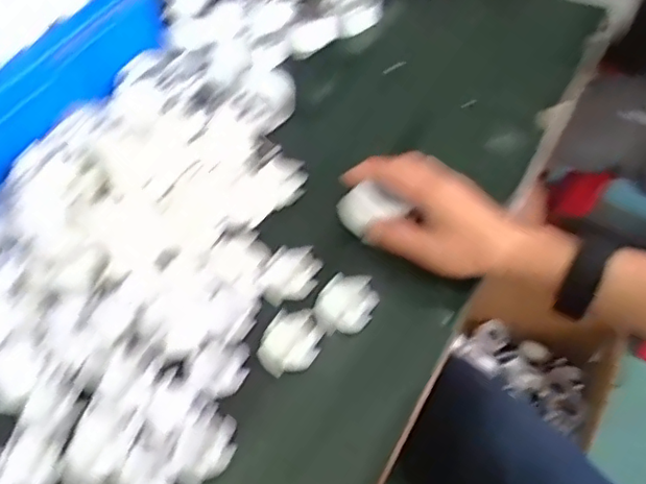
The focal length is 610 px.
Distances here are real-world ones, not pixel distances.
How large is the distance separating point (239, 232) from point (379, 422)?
208 mm

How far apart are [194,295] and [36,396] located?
131 millimetres

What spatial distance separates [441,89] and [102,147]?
0.424 metres

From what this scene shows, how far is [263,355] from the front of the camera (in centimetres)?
44.4

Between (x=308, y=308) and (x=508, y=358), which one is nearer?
(x=308, y=308)

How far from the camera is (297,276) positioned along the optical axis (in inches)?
18.94

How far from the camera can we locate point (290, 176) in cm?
53.6

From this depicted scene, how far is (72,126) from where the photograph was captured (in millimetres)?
520

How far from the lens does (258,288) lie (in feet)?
1.563

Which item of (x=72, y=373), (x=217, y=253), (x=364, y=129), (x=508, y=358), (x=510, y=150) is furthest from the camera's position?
(x=508, y=358)

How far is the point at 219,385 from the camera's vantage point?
1.424ft

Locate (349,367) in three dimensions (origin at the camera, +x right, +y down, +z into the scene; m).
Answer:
(0.023, 0.111, 0.535)

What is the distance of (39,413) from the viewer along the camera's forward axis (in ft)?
1.384

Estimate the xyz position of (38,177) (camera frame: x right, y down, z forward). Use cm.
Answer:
(-22.5, -5.1, 47.9)

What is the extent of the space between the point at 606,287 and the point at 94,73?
47.3cm

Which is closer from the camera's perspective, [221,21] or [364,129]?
[221,21]

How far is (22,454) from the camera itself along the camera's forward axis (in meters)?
0.399

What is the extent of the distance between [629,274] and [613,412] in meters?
0.820

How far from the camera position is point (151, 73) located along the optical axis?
58.8 cm

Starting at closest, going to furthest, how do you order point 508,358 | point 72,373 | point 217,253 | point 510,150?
point 72,373, point 217,253, point 510,150, point 508,358

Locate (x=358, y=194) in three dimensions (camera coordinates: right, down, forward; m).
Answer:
(0.028, -0.038, 0.484)

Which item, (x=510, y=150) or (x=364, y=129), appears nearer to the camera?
(x=510, y=150)

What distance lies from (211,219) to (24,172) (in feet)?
0.503
